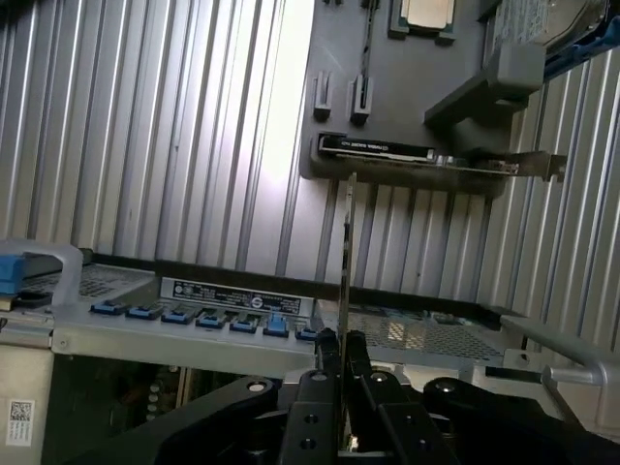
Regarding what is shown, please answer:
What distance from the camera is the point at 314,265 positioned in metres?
0.376

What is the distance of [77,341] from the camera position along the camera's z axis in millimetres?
203

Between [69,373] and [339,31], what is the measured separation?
35.2cm

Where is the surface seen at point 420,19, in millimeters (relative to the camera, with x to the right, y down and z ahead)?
(104, -201, 350)

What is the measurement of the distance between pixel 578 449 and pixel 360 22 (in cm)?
37.6

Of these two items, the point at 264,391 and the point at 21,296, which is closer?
the point at 264,391

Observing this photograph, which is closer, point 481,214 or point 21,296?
point 21,296

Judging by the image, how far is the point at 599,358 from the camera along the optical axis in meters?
0.230

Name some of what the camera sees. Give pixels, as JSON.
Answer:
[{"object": "ram", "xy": [350, 241]}]

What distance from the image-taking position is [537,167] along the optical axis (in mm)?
270

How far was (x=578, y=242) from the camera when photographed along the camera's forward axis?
0.391 meters

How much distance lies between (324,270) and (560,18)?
0.268m

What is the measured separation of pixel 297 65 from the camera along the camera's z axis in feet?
1.193

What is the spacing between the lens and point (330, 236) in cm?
37.7

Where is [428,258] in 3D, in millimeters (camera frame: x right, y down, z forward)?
(120, 21, 383)

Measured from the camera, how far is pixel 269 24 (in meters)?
0.362

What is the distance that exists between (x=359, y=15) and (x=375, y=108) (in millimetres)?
90

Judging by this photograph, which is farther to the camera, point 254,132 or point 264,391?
point 254,132
